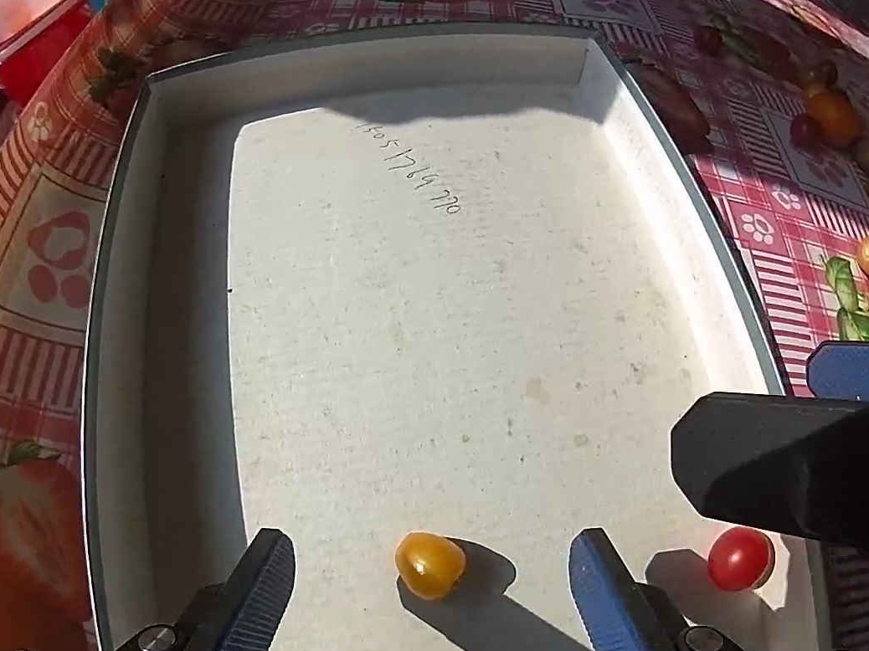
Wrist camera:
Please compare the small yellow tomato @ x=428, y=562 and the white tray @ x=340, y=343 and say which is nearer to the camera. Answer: The small yellow tomato is closer to the camera.
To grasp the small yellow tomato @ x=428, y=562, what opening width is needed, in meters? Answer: I'd estimate 0.019 m.
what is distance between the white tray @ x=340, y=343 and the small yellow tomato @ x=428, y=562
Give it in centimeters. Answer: The distance is about 7.7 cm.
